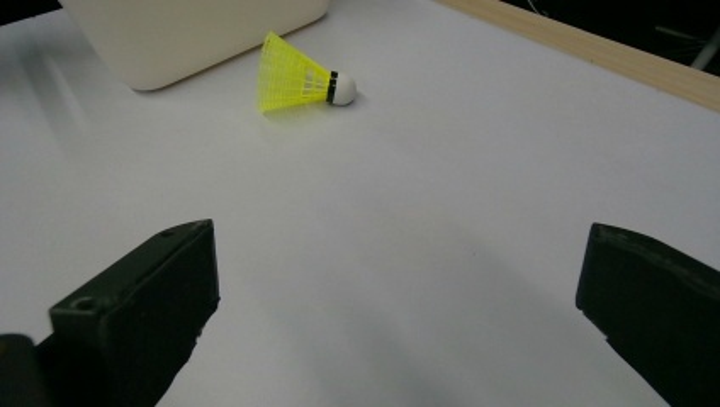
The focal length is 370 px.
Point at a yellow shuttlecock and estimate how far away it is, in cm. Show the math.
Pixel: (296, 82)
Opposite edges: (260, 72), (337, 72)
Span in pixels = 337 - 260 = 77 px
Actual span ≈ 6.4 cm
Distance = focal length · actual span / span in pixels = 370 · 6.4 / 77 = 30.8 cm
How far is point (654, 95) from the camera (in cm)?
31.2
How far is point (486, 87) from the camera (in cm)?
33.2
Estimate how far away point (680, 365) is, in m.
0.06
